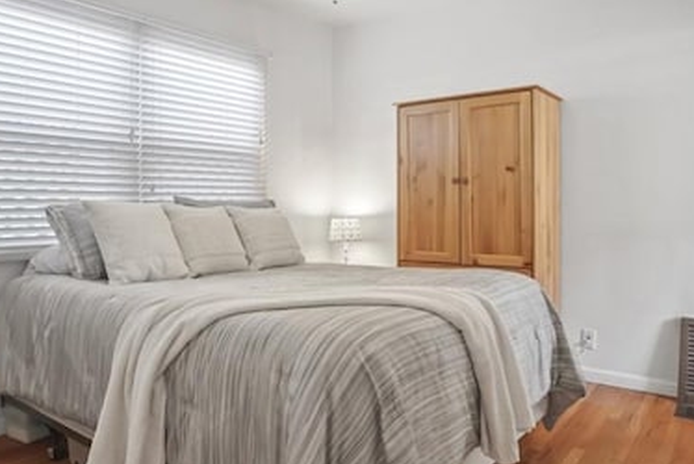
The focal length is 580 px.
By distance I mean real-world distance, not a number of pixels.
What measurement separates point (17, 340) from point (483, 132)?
9.03 ft

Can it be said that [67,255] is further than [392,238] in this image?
No

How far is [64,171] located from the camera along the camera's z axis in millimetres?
2933

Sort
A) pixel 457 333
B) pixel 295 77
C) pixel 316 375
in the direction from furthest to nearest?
pixel 295 77 → pixel 457 333 → pixel 316 375

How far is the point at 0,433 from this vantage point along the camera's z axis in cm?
276

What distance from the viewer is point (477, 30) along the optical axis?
411 cm

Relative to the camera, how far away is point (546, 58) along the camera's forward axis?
385 cm

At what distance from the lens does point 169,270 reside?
2.68 meters

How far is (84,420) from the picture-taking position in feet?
7.10

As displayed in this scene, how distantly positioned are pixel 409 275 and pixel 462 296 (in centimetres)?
66

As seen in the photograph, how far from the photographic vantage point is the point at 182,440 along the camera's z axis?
173 centimetres

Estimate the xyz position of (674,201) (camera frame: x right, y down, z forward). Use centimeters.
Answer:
(187, -19, 348)

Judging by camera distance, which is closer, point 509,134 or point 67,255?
point 67,255

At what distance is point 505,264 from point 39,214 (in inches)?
102

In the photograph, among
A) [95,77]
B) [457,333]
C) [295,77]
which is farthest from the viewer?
[295,77]

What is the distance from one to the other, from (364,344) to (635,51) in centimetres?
294

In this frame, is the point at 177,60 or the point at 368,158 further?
the point at 368,158

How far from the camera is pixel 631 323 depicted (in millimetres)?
3644

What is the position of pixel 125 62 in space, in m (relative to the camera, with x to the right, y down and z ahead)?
(-1.29, -0.99, 3.21)

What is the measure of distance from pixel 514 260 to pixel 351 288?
5.07ft

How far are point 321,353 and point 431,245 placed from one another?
7.92ft

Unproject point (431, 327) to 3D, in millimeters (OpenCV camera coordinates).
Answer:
(257, 292, 1853)

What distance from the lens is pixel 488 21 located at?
4.06m
